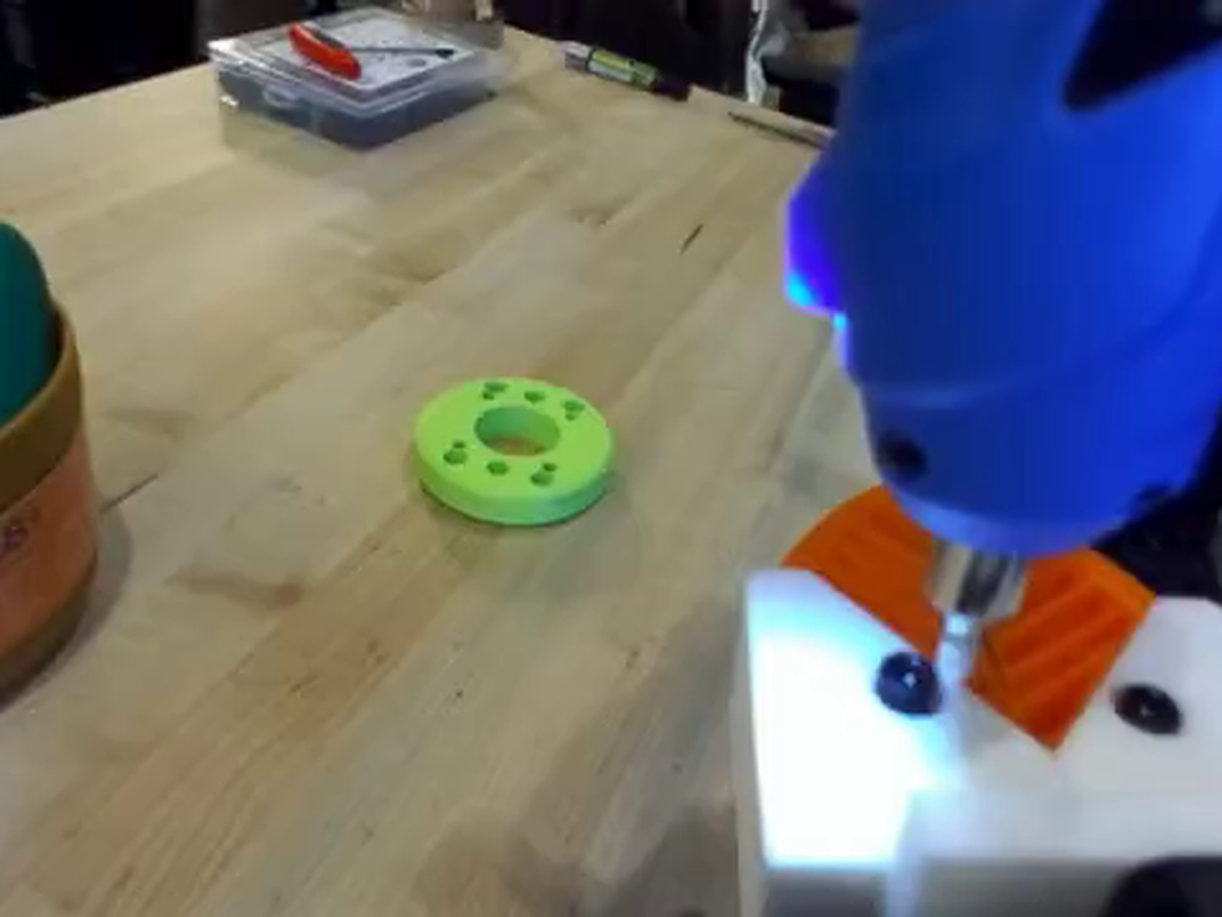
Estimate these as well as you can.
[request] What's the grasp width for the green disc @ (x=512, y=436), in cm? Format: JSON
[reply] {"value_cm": 8.5}
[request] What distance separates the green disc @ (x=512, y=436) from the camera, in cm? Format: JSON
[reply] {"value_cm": 43.3}
